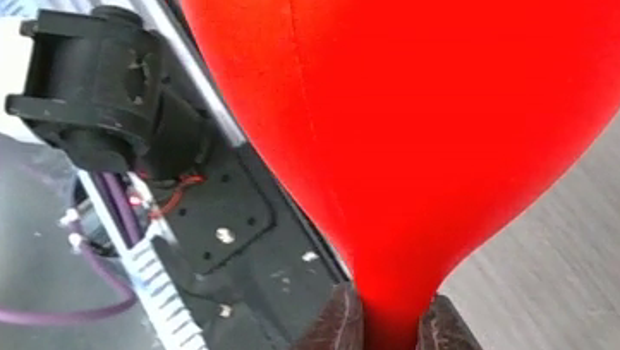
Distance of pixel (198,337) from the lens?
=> About 52.3 cm
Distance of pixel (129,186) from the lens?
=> About 59.7 cm
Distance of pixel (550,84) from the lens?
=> About 9.2 cm
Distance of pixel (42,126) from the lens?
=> About 44.5 cm
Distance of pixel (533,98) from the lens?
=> About 9.2 cm
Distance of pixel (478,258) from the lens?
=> About 46.1 cm
